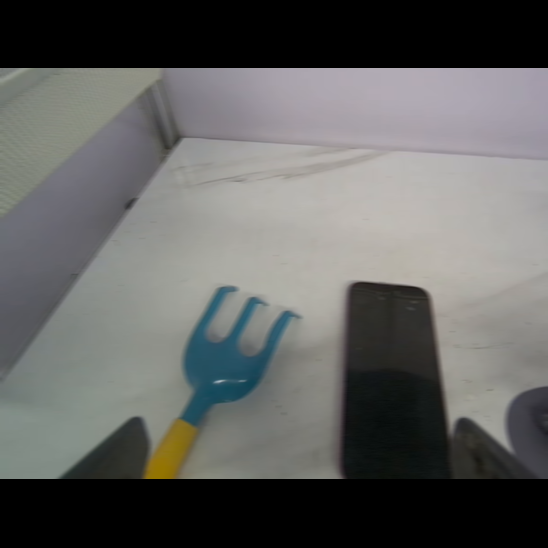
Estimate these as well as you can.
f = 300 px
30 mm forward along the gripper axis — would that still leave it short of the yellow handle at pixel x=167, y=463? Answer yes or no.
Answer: yes
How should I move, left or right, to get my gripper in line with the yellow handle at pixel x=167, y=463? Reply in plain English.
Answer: Left, judging by the image.
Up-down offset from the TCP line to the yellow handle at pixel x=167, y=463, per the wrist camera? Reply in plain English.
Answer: Move 96 mm down.
